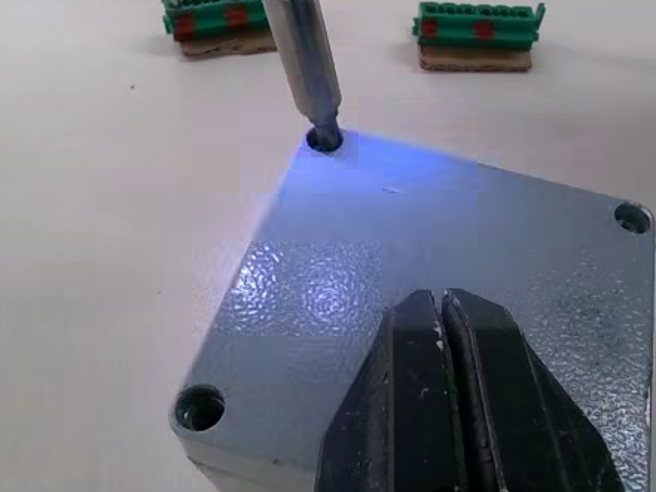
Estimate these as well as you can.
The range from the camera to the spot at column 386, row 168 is 0.12 metres.
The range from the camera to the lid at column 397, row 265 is 0.11 metres.
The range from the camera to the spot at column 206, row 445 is 0.09 metres.
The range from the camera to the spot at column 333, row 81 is 0.12 metres.
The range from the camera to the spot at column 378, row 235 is 0.11 metres.
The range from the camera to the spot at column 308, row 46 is 0.11 metres.
